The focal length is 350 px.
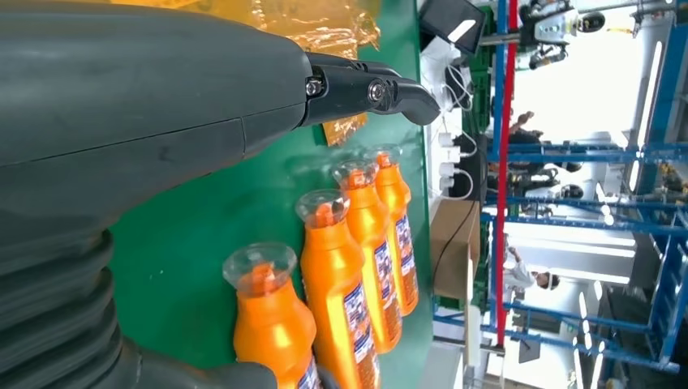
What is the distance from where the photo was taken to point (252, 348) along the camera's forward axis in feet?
0.968

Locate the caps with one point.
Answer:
(262,268)
